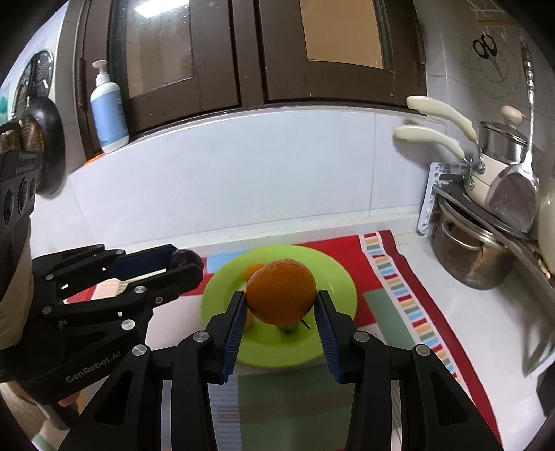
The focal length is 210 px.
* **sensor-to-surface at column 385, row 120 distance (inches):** 11
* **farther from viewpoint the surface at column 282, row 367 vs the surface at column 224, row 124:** surface at column 224, row 124
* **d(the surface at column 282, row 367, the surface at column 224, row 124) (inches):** 13
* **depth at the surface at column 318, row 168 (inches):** 13
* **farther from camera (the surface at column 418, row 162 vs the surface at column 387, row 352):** surface at column 418, row 162
